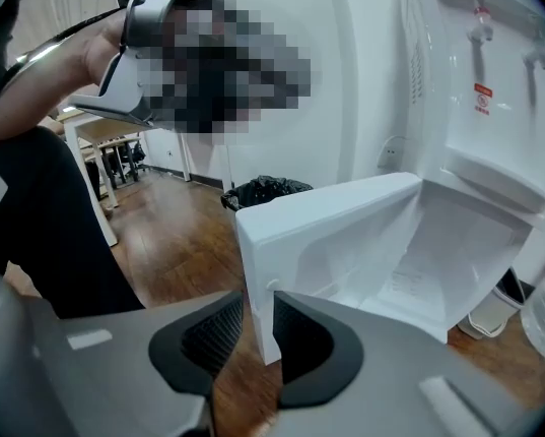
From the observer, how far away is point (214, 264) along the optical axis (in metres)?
0.548

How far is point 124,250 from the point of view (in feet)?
1.948

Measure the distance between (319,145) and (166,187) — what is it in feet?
5.513

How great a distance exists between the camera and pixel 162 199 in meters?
1.160

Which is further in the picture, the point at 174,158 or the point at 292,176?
the point at 174,158

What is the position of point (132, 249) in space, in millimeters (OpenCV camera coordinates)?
(-719, 163, 605)

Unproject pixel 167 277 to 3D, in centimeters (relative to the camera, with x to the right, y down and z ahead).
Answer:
(-39.0, 22.6, 48.2)

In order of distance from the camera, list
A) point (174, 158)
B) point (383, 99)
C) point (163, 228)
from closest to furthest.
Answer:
point (383, 99) → point (163, 228) → point (174, 158)

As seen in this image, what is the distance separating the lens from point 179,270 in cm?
51.4

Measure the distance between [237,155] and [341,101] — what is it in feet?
1.585

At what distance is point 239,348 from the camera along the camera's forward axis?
317 millimetres

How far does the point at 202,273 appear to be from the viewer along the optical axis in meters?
0.508

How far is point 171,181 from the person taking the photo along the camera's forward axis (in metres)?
1.670

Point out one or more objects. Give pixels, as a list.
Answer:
- door [333,227]

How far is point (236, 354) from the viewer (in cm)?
30.3

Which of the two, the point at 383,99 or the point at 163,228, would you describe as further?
the point at 163,228

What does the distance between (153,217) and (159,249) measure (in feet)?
1.375

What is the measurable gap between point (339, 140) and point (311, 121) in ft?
0.341
